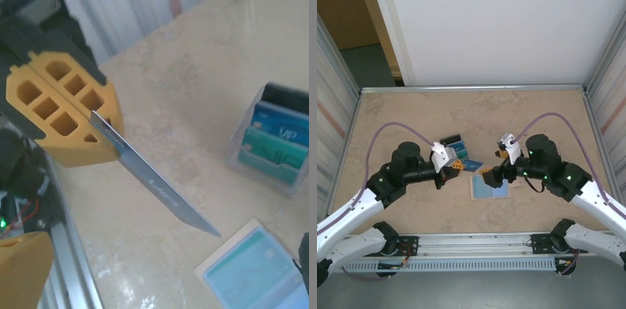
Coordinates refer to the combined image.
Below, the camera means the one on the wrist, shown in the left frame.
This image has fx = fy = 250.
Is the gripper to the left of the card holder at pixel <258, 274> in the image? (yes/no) yes
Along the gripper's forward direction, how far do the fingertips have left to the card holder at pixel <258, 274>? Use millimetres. The along-axis distance from the fingertips to the card holder at pixel <258, 274> works out to 134 mm.
